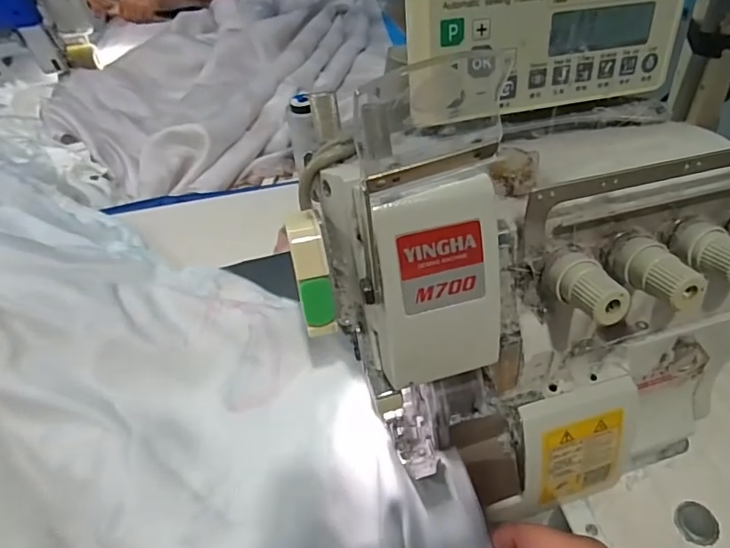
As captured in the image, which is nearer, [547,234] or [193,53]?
[547,234]

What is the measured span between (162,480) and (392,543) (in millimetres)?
111

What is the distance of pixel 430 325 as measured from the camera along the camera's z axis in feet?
0.653

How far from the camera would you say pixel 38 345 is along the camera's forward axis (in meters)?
0.293

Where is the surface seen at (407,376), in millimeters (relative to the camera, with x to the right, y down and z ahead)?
(18, 42, 211)

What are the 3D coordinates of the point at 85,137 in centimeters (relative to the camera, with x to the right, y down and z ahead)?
(-38.5, -19.1, 75.9)

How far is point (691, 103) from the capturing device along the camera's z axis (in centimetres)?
53.7

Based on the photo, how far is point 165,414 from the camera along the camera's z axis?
0.923ft

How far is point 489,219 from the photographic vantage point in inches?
7.20

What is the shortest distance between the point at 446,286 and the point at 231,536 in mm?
150

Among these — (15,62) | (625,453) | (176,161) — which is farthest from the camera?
(15,62)

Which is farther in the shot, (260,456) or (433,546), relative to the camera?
(260,456)

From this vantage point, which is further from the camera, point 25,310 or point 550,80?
point 25,310

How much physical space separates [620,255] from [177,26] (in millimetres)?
1103

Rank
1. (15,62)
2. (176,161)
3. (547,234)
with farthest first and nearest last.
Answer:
1. (15,62)
2. (176,161)
3. (547,234)

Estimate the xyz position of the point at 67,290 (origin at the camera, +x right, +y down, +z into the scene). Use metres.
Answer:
(-0.164, 0.009, 0.306)

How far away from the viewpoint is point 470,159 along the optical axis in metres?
0.171

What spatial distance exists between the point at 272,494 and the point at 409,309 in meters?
0.120

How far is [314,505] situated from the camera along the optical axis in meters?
0.236

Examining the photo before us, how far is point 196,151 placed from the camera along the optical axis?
2.489ft

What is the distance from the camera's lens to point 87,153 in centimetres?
75.6

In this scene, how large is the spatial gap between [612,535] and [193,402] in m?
0.271

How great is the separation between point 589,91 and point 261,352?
235mm
